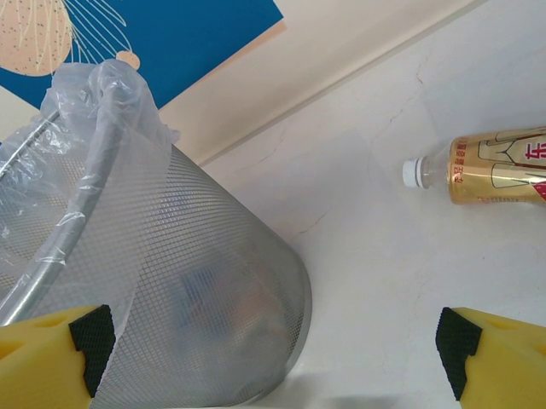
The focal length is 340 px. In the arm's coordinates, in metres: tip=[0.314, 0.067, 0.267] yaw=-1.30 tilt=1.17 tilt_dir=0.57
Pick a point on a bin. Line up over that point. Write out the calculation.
Bin: at (196, 307)
Where the gripper would land: (453, 398)
Offset right in the image ~ -0.131 m
Offset up in the image ~ 0.052 m
Image right, in the arm's axes = (cos(yaw), sin(yaw)) = (cos(-1.30), sin(-1.30)) = (0.267, -0.964)
Image up, in the arm's axes = (-sin(yaw), cos(yaw)) = (0.964, 0.267)
Move = offset right * image right + offset up * image up = -0.131 * (0.267, -0.964) + 0.052 * (0.964, 0.267) = (0.015, 0.140) m
Target = tip + move = (0.314, 0.067) + (0.015, 0.140) = (0.329, 0.207) m
Length of the move = sqrt(0.015**2 + 0.140**2) = 0.141 m
Already lined up (within 0.02 m)? 0.141 >= 0.02, so no
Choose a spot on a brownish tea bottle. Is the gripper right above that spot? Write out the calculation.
Brownish tea bottle: at (504, 166)
Where the gripper would land: (453, 398)
Offset right in the image ~ 0.093 m
Offset up in the image ~ 0.155 m
Image right, in the arm's axes = (cos(yaw), sin(yaw)) = (cos(-1.30), sin(-1.30)) = (0.267, -0.964)
Image up, in the arm's axes = (-sin(yaw), cos(yaw)) = (0.964, 0.267)
Move = offset right * image right + offset up * image up = 0.093 * (0.267, -0.964) + 0.155 * (0.964, 0.267) = (0.174, -0.048) m
Target = tip + move = (0.314, 0.067) + (0.174, -0.048) = (0.488, 0.019) m
Length of the move = sqrt(0.174**2 + (-0.048)**2) = 0.180 m
Lined up (within 0.02 m)? 0.180 >= 0.02, so no
